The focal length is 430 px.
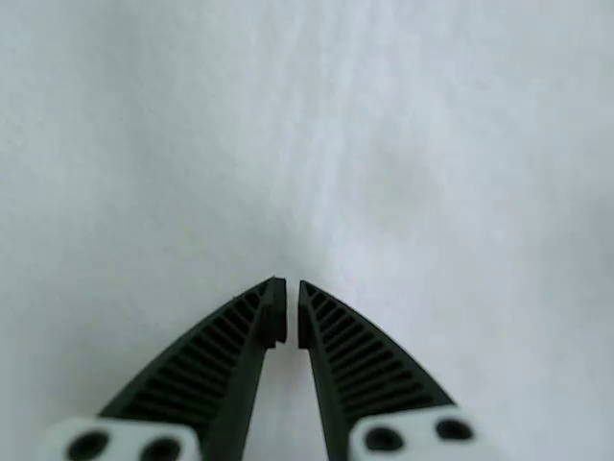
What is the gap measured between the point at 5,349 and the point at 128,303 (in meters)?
0.057

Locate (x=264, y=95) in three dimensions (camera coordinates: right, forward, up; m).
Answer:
(-0.014, 0.143, 0.044)

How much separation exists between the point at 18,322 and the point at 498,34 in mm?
193

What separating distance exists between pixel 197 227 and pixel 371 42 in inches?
3.25

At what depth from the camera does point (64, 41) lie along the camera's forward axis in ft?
0.521

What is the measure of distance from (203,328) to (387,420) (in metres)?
0.051

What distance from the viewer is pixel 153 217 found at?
15.2cm

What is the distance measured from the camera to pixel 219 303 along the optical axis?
0.148 meters

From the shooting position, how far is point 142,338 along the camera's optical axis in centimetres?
15.4

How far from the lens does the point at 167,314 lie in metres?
0.152

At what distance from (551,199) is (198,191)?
4.33 inches

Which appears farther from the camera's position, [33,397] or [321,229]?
[33,397]

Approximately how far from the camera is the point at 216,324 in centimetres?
11.1

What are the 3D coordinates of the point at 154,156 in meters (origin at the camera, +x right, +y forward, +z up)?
(-0.053, 0.152, 0.026)

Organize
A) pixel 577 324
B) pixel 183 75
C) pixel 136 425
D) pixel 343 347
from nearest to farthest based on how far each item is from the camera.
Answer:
pixel 136 425, pixel 343 347, pixel 577 324, pixel 183 75

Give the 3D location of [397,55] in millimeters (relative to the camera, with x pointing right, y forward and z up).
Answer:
(28, 133, 53)

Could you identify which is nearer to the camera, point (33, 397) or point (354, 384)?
point (354, 384)

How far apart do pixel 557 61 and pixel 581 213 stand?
44mm

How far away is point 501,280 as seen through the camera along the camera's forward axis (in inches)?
5.03

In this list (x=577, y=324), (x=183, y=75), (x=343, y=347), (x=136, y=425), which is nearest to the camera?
(x=136, y=425)

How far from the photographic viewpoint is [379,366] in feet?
0.310

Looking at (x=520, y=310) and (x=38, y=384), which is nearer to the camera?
(x=520, y=310)

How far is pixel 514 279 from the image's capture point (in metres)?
0.127
